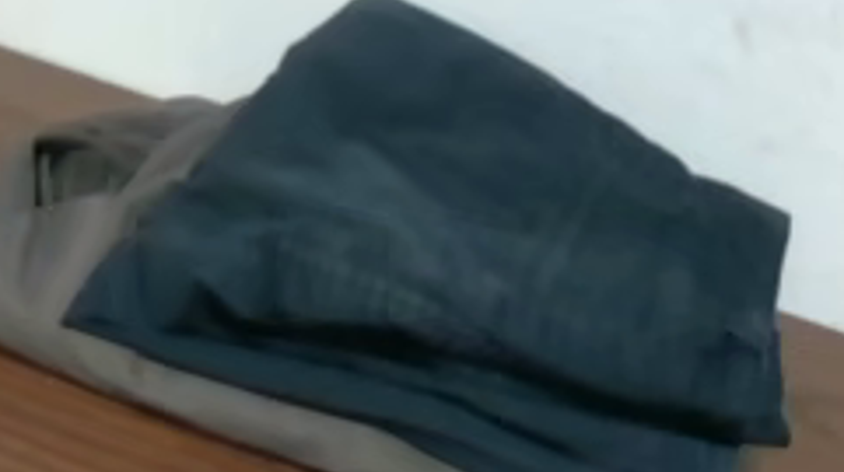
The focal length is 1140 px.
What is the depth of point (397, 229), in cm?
39.4
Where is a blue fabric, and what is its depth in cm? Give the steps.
Position in the image: (443, 263)
Endpoints: (212, 154), (780, 376)
Apparent size = √((780 − 212)² + (376 − 154)²) = 610 px
Real size ≈ 22.6 cm
Distance from the camera = focal length × real size ÷ apparent size = 1140 × 22.6 ÷ 610 = 42.2 cm
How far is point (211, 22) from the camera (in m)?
0.599
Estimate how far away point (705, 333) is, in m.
0.431
